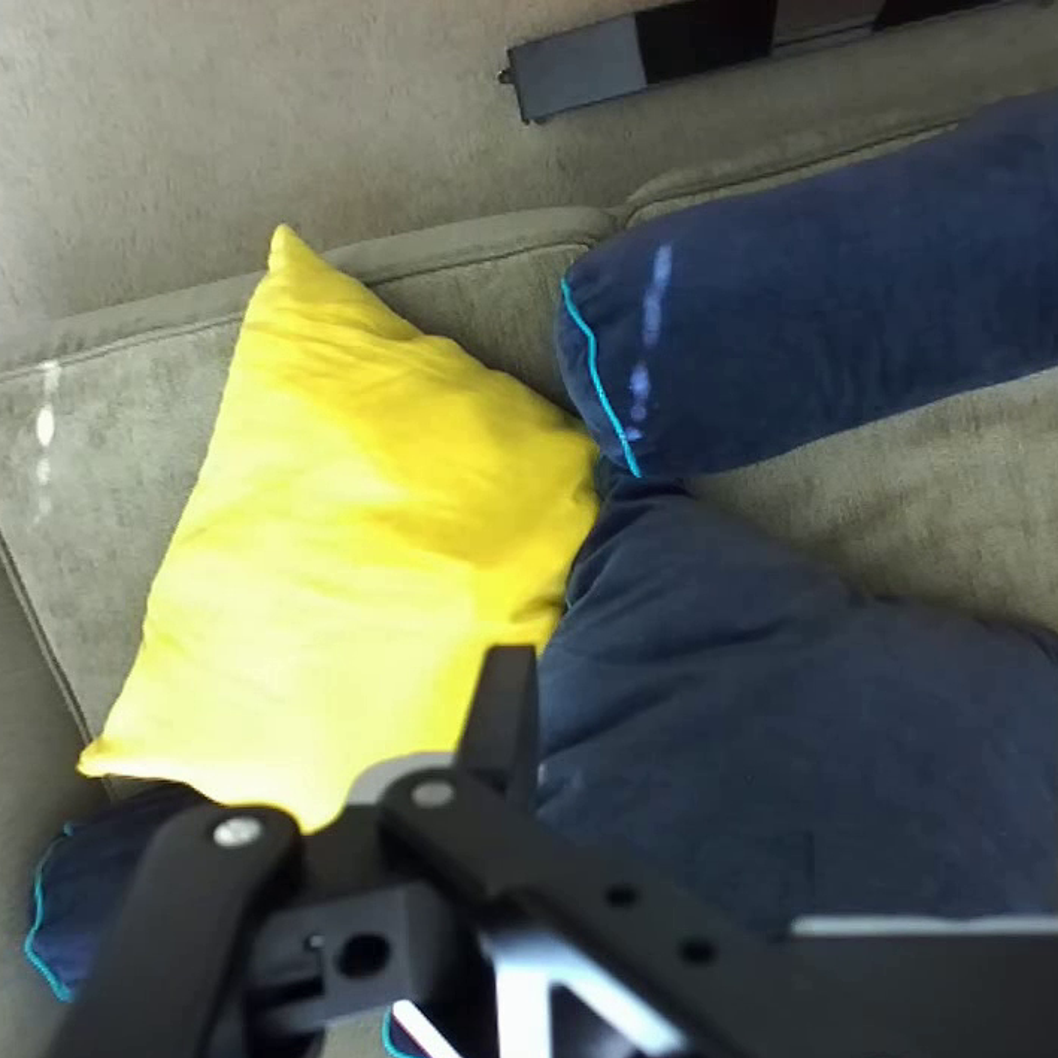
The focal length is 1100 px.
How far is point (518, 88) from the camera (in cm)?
116.3
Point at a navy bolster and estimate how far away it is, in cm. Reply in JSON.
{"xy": [893, 276], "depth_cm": 67.0}
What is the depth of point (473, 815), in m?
0.112
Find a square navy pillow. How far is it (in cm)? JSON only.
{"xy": [818, 717], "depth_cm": 67.8}
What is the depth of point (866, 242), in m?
0.667
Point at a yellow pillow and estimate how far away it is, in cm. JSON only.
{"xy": [370, 554], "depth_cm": 73.5}
